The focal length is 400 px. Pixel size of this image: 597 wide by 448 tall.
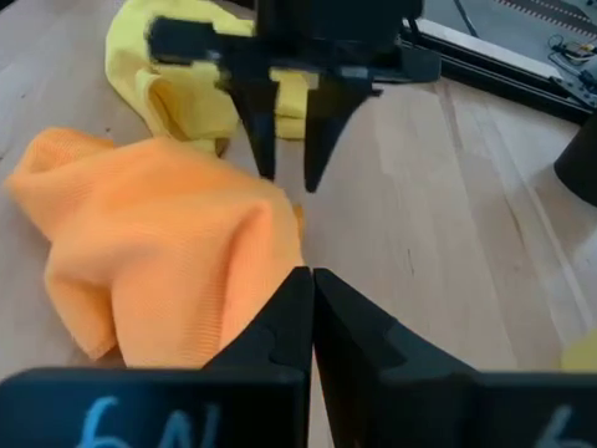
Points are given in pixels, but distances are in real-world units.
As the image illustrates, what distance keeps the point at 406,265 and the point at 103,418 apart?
0.994ft

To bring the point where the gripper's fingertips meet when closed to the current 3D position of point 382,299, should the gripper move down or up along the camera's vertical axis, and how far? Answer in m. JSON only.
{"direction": "down", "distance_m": 0.035}

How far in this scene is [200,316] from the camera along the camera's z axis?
0.193 metres

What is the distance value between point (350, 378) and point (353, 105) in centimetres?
21.8

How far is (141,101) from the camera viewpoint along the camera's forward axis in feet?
0.950

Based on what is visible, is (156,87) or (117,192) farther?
(156,87)

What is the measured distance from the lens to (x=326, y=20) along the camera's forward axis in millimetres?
193

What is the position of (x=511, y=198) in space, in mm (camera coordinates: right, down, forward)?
(220, -26, 431)

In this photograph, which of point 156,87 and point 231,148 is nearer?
point 156,87

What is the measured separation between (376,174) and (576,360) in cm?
20.8

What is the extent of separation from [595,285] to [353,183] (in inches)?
9.48

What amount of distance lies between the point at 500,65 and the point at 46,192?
23.69 inches

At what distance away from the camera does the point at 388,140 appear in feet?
1.399

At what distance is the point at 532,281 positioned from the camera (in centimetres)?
36.0

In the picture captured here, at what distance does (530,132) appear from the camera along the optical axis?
541 millimetres

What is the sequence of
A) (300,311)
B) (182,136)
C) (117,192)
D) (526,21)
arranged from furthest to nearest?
(526,21) > (182,136) > (117,192) > (300,311)

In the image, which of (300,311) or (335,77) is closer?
(300,311)

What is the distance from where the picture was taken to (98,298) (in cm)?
20.3

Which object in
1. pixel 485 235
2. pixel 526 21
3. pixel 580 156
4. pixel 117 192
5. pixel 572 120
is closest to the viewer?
pixel 117 192

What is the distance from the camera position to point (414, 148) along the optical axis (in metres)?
0.432

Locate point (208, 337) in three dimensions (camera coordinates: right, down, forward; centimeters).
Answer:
(-4.4, 5.5, 19.2)

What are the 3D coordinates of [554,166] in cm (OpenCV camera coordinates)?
(30.5, -6.9, 50.1)

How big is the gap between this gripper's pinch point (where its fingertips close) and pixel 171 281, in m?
0.106

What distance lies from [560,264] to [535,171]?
5.52 inches

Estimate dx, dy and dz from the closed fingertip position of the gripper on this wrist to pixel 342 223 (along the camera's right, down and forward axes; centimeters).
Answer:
(3.1, -1.9, 21.9)

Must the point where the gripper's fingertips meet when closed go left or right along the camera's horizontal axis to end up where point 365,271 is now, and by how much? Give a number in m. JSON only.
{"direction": "right", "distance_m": 0.045}

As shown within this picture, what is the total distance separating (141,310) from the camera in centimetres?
19.1
